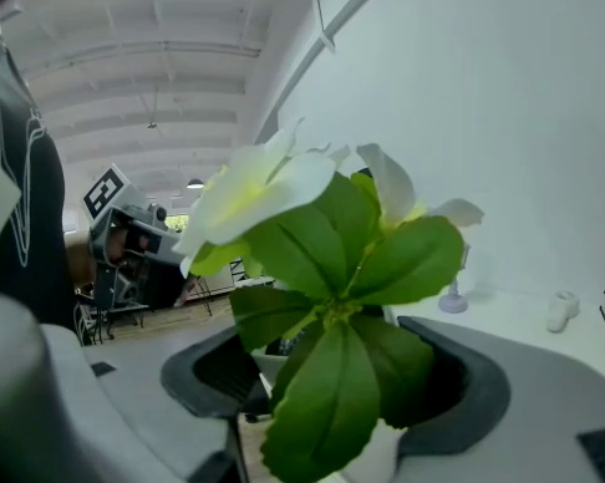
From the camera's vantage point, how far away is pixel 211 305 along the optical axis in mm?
2268

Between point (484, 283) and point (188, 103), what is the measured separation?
15.044ft

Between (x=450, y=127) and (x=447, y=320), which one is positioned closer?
(x=447, y=320)

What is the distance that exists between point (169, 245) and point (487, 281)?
2.267 feet

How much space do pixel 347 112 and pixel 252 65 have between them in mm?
2774

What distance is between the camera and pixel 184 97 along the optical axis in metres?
2.596

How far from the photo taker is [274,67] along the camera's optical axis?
147.9cm

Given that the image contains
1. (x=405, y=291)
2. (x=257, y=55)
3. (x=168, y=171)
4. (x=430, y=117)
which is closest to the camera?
(x=405, y=291)

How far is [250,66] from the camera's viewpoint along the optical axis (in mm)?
2250

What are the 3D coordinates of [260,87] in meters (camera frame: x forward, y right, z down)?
(1.951, -0.605, -1.930)

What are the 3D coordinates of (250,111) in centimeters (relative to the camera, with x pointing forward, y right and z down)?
(246.7, -85.3, -194.6)

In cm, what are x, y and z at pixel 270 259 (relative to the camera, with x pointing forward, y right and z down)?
(8.6, -1.4, 0.8)

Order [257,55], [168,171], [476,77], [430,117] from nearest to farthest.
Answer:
[476,77] → [430,117] → [257,55] → [168,171]

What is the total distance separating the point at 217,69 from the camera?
2.199 m

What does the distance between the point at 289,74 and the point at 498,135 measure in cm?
153.4

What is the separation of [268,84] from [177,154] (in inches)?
154.64

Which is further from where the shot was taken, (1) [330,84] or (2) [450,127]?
(1) [330,84]

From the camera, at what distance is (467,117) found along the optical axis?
335 millimetres

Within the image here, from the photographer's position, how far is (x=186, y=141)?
393.9 centimetres

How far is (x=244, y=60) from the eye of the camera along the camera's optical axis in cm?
207.7

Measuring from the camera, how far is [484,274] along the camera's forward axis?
1.272 feet

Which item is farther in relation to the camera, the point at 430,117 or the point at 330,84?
the point at 330,84

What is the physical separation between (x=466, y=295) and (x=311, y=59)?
1.572 m
